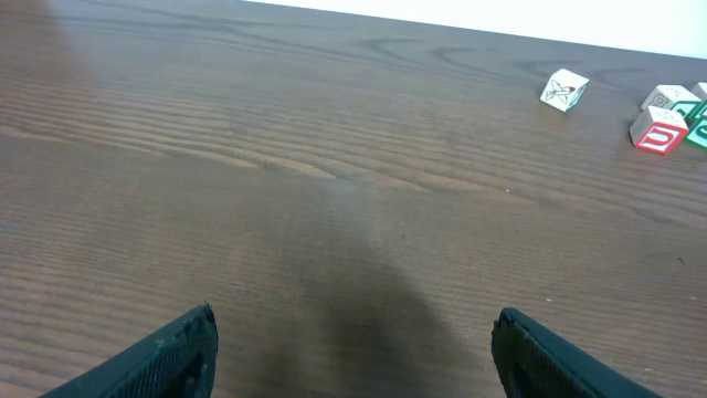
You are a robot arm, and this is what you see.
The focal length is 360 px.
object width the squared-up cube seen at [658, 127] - 4.0 cm
